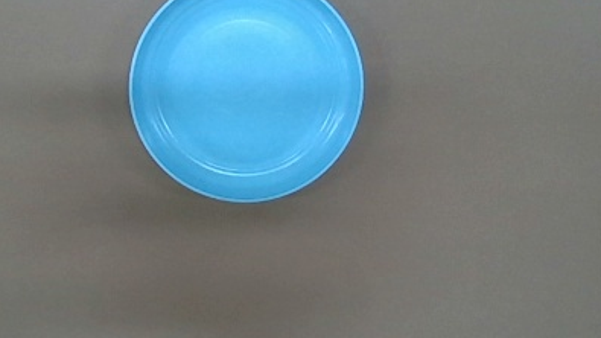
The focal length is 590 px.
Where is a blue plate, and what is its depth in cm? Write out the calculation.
Position in the image: (245, 72)
Edges: (130, 86), (362, 86)
Size in the image = 362 - 130 = 232 px
Physical size ≈ 19.7 cm
Depth = focal length · physical size / size in the image = 590 · 19.7 / 232 = 50.1 cm
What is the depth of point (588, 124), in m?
0.533
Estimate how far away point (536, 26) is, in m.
0.506
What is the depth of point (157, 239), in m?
0.562
